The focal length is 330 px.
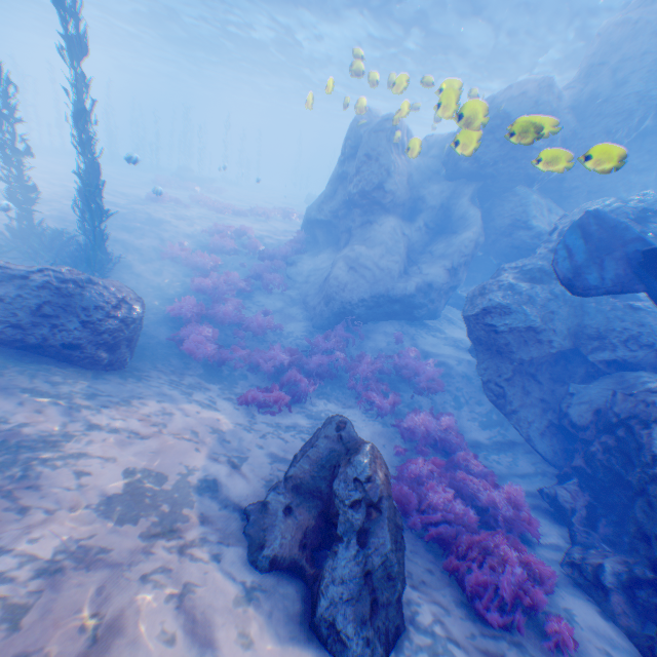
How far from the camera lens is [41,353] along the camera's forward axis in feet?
22.9

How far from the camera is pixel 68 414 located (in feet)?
17.9

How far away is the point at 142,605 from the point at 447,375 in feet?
33.6

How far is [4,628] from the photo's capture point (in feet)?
8.31

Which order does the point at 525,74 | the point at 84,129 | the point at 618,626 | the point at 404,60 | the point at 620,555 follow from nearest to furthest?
the point at 618,626 → the point at 620,555 → the point at 84,129 → the point at 525,74 → the point at 404,60

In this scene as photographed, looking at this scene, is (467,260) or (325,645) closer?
(325,645)

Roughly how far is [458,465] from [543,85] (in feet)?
44.5

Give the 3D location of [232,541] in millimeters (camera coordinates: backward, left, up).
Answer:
(-4348, 1270, -2819)

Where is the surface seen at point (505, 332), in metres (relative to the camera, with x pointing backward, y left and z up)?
(-8.57, -4.62, -0.09)

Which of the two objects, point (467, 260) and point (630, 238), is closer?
point (630, 238)

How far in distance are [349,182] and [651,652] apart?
1460cm

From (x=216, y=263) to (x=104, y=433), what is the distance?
445 inches

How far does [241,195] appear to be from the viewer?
35.0 metres

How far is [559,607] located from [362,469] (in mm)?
3867

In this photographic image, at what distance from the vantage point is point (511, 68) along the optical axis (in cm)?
2281

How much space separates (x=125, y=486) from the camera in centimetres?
451

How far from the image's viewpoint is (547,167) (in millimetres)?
5094

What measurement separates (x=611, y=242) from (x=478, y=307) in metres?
3.03

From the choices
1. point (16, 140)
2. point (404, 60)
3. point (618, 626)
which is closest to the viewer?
point (618, 626)

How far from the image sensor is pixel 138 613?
118 inches

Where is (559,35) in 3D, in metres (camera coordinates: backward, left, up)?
(-17.55, -12.37, 15.66)

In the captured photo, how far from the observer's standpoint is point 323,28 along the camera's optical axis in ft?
74.6
